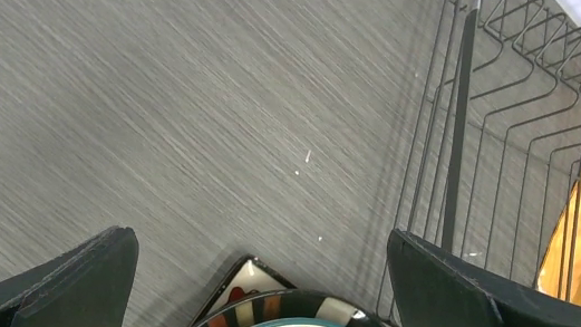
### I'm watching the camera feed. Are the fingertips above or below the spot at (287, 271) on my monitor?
above

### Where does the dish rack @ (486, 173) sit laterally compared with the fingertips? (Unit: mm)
216 millimeters to the right

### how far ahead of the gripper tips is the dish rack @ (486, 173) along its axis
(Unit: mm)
~197 millimeters

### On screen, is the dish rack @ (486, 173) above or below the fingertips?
above

